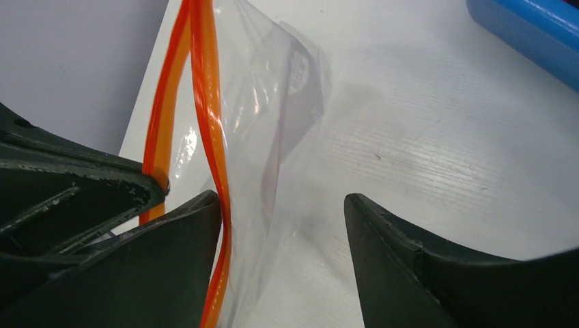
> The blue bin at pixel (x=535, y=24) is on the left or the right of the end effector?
Right.
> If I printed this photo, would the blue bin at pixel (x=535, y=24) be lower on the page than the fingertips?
No.
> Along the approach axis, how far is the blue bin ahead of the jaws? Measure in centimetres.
Approximately 10.7 centimeters.
